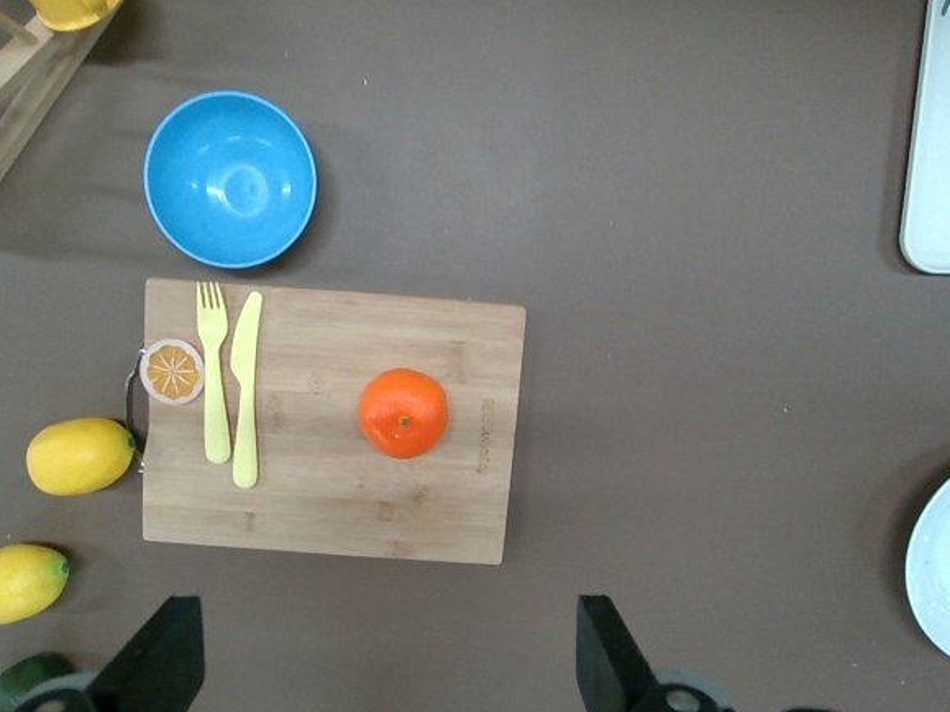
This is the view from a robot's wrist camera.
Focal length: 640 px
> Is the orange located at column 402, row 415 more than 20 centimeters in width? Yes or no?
no
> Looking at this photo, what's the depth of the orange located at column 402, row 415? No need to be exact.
Seen from the camera, the orange located at column 402, row 415 lies at a depth of 51 centimeters.
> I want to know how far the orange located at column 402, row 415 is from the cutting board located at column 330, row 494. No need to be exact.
From the orange located at column 402, row 415 to the cutting board located at column 330, row 494 it is 12 centimeters.
